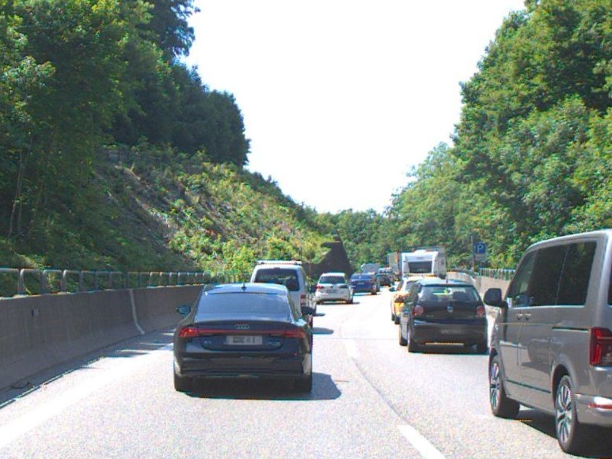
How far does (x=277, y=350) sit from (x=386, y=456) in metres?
5.38

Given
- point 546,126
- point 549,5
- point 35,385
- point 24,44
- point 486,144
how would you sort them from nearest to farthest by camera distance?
point 35,385, point 24,44, point 546,126, point 549,5, point 486,144

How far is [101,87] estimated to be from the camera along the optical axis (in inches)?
3062

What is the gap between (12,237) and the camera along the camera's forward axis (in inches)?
3030

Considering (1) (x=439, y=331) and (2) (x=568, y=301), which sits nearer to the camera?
(2) (x=568, y=301)

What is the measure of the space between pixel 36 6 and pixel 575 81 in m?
31.6

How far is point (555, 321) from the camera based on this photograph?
12.4 m

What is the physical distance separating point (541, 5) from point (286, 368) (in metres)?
62.6

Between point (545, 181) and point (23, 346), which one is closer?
point (23, 346)

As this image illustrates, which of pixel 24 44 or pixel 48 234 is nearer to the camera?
pixel 24 44

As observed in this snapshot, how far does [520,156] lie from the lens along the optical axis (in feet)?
232

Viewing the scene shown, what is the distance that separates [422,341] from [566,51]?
51.7 metres

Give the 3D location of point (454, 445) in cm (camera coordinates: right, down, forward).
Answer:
(132, 186, 1159)

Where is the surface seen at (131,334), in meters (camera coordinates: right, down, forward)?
(-4.11, 2.36, 29.84)

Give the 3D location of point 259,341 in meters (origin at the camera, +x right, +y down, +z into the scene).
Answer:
(-0.59, 1.35, 16.19)

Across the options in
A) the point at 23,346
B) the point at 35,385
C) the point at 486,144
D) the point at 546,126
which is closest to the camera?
the point at 35,385

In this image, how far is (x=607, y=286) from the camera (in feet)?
35.1

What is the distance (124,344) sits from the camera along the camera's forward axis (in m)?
27.5

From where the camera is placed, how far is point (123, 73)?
76656 mm

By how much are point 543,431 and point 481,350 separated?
1364cm

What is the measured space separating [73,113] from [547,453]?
67550 millimetres

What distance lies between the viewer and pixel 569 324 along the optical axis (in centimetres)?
1171

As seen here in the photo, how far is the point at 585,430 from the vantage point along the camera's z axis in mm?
11022
